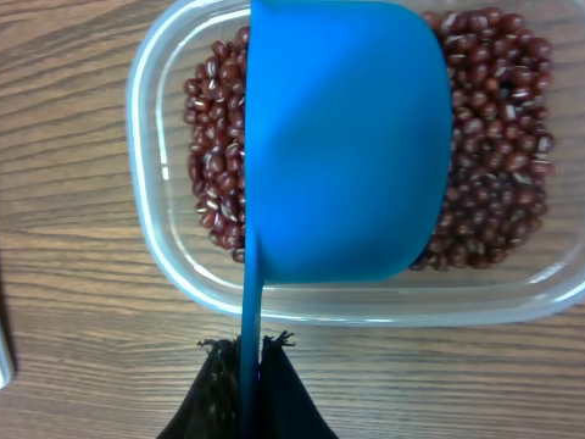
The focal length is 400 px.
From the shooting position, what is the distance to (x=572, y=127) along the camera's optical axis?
0.600 ft

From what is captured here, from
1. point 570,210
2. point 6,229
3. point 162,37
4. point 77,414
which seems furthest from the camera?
point 77,414

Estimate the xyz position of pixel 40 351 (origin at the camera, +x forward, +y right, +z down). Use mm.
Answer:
(248, -167, 88)

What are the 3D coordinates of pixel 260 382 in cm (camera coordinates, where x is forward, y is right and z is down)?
(7.6, -0.6, 3.1)

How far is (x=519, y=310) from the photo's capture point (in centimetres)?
13.0

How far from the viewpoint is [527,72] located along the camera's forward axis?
144 mm

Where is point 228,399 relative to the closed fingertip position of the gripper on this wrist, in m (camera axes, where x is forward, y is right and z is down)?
(-0.030, -0.002, -0.005)

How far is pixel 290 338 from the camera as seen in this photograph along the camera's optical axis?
0.222m

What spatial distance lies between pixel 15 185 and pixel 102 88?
0.085 m

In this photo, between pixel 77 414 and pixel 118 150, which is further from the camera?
pixel 77 414

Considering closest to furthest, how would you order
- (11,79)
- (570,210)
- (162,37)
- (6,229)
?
(162,37) < (570,210) < (11,79) < (6,229)

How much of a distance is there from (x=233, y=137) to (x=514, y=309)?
0.375ft

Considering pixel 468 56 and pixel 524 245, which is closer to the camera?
pixel 468 56

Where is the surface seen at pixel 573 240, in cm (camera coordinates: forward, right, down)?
(19.3, 12.9, 1.0)

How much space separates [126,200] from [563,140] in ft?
0.716

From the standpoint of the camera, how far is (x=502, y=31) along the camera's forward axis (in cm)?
14.3

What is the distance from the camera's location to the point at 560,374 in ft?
0.679

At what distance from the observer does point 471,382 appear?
214 mm

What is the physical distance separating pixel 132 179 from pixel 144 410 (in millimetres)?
148

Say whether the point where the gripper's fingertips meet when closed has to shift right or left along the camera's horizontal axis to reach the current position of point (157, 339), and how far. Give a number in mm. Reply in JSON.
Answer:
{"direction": "left", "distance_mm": 73}

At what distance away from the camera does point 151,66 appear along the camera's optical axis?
0.130m

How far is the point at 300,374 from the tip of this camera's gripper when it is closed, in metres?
0.143

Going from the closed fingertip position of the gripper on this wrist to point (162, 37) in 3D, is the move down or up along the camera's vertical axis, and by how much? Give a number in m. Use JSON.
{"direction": "up", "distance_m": 0.095}

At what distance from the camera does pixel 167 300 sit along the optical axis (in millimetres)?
227

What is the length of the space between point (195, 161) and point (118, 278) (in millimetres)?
110

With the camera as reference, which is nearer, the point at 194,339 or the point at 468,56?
the point at 468,56

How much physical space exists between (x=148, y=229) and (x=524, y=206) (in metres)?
0.137
